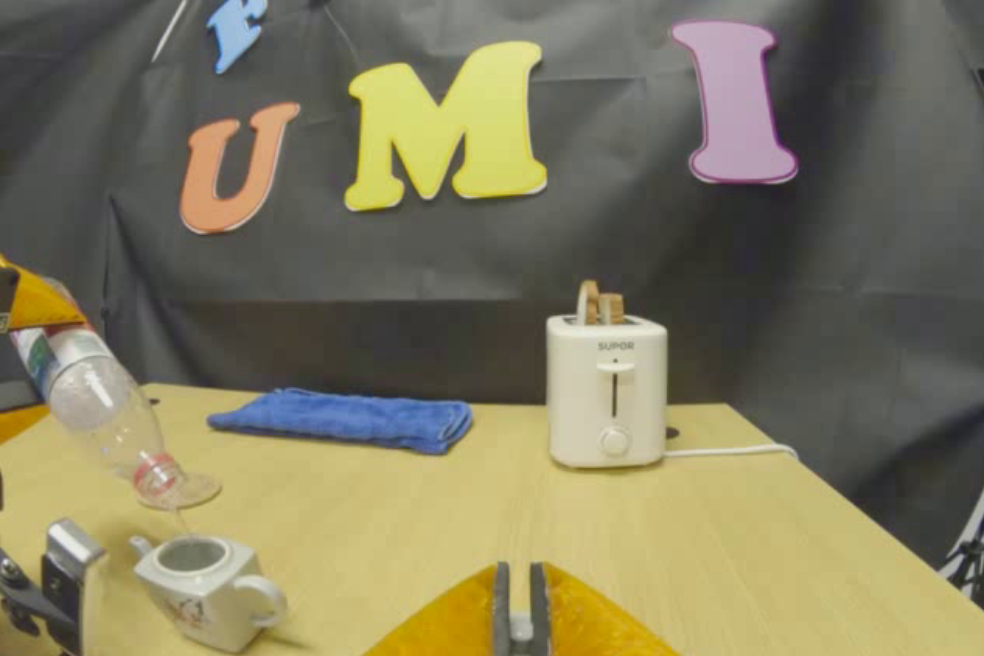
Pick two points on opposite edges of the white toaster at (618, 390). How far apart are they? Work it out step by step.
Real size ≈ 12.3 cm
Endpoints: (547, 390), (666, 390)
Size in pixels = 666 - 547 = 119 px
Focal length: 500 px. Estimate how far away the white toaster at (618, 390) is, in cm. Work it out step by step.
Depth = focal length × real size / size in pixels = 500 × 12.3 / 119 = 51.7 cm
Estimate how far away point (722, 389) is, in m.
0.720
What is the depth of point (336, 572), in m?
0.297
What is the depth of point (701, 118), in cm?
61.1
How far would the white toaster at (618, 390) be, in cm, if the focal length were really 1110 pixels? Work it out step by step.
Depth = focal length × real size / size in pixels = 1110 × 12.3 / 119 = 114.7 cm
